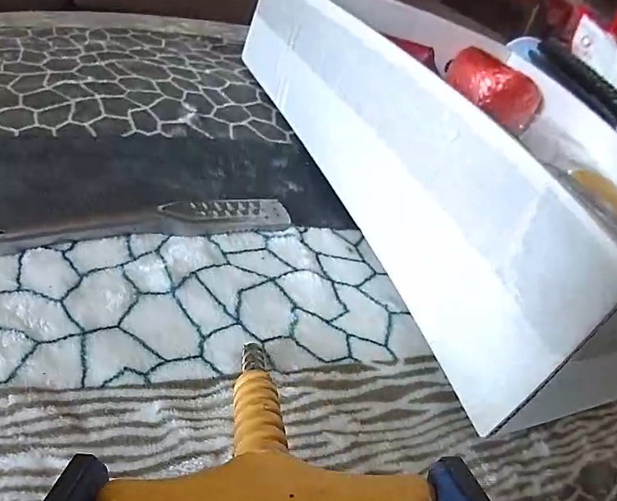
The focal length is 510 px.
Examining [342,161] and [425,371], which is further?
[342,161]

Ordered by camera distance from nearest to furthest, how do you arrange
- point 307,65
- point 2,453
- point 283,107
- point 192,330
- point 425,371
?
point 2,453, point 192,330, point 425,371, point 307,65, point 283,107

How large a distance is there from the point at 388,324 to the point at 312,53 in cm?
19.0

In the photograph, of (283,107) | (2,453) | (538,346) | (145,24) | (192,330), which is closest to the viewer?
(2,453)

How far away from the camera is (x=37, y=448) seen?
14.0 cm

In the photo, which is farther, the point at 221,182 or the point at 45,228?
the point at 221,182

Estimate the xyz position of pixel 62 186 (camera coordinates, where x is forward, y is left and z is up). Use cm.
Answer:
(24.7, 12.9, 3.8)

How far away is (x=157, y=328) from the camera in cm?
19.7

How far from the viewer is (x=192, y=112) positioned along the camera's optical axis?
351mm

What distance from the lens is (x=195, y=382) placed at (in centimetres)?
18.4

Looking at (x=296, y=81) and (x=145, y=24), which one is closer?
(x=296, y=81)

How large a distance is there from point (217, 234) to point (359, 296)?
0.258 feet

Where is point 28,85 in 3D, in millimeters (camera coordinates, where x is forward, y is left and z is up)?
(322, 202, 131)

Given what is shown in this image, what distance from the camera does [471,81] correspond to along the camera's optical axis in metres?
0.470

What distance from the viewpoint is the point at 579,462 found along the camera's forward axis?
21.9 centimetres

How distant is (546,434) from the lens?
0.226m

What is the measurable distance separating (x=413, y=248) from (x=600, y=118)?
0.339 metres

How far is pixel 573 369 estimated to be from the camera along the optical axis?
0.172 meters

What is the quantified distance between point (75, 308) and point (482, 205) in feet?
0.562

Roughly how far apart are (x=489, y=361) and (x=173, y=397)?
12.6cm

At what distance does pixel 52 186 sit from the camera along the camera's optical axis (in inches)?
9.59

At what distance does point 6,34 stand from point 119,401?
16.04 inches

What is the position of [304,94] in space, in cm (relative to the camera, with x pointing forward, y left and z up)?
(34.0, 0.2, 10.9)
